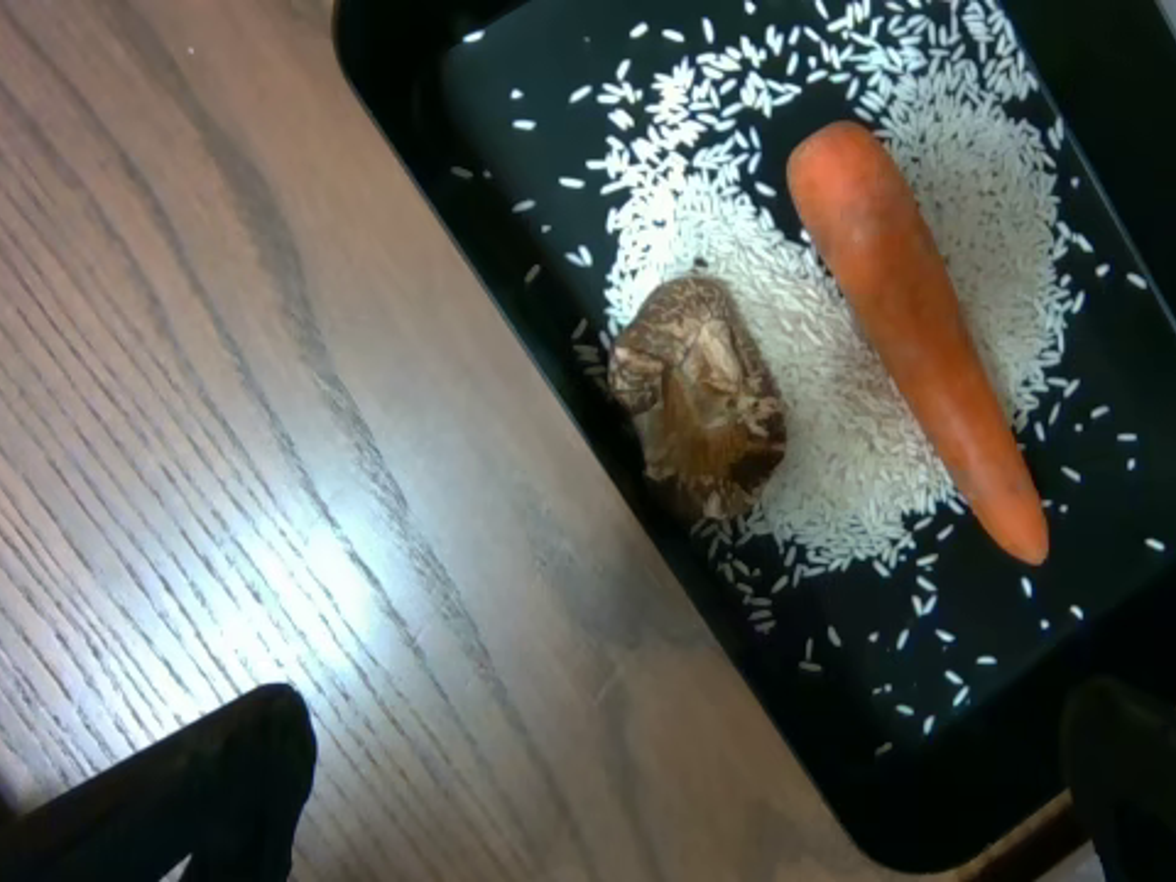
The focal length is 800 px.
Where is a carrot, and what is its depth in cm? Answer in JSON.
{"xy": [856, 199], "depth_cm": 20.8}
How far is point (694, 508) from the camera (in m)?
0.217
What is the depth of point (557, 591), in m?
0.233
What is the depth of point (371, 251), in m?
0.221
